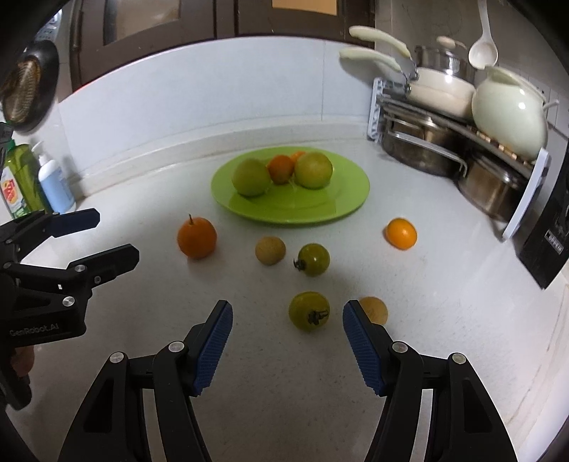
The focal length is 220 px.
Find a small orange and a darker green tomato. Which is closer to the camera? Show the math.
Small orange: pixel (401, 232), depth ≈ 20.2 cm
Darker green tomato: pixel (314, 259), depth ≈ 18.0 cm
Compare the depths: 18.0 < 20.2
Closer: darker green tomato
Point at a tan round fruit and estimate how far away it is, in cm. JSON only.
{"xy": [373, 309], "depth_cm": 14.2}
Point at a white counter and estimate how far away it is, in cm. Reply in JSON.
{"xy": [445, 284], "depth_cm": 17.9}
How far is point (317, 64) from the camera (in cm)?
34.0
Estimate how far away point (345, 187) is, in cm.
28.3
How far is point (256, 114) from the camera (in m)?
0.39
